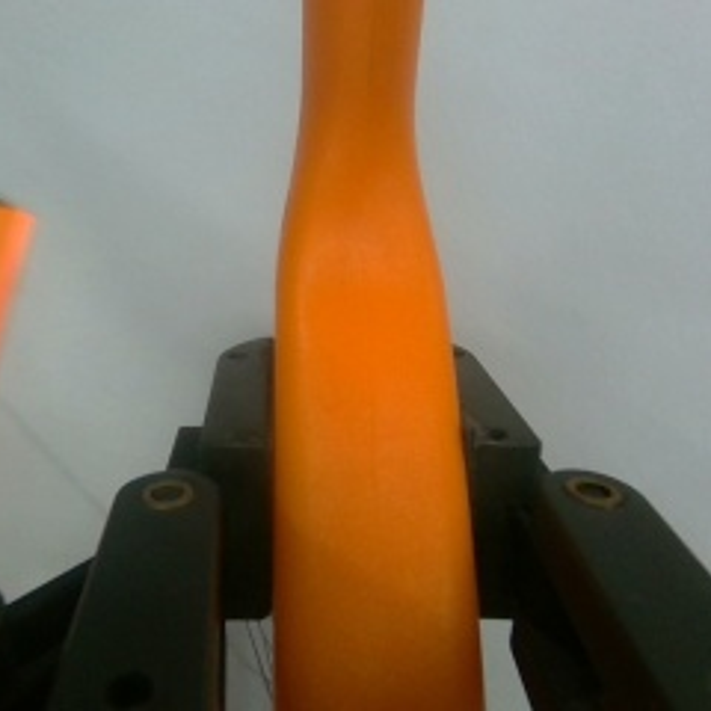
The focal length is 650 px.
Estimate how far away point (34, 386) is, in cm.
17.9
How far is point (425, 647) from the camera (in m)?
0.068
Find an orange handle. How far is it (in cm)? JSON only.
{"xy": [377, 635], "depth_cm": 6.9}
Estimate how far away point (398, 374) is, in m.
0.081
